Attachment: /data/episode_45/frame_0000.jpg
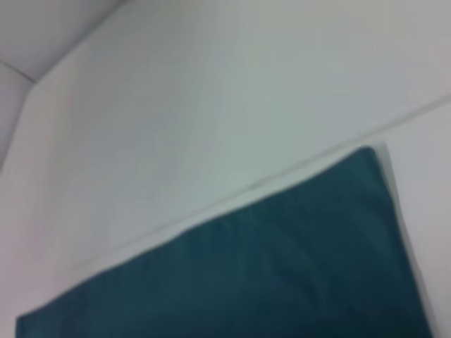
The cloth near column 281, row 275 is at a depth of 348 mm.
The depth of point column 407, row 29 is 385 mm.
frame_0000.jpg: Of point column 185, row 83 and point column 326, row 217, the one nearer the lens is point column 326, row 217.
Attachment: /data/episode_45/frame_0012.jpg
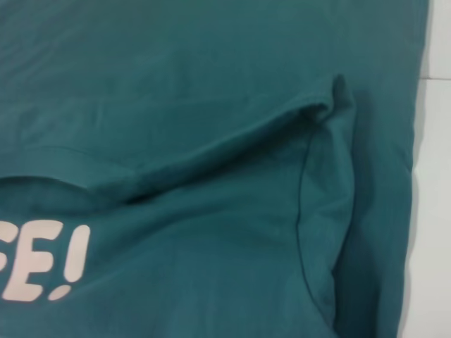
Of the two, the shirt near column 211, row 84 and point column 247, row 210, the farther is the shirt near column 211, row 84.
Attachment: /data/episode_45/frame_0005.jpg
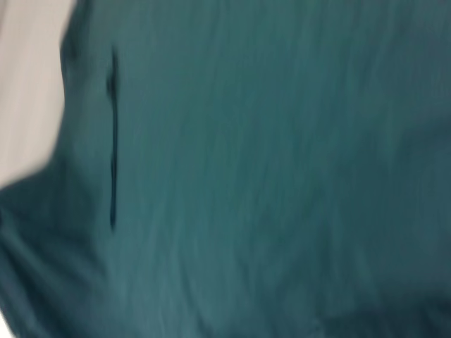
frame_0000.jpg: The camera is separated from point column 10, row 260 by 731 mm.
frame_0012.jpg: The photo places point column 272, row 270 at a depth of 241 mm.
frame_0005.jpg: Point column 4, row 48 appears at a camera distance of 773 mm.
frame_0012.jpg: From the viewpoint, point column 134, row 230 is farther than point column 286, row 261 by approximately 39 mm.
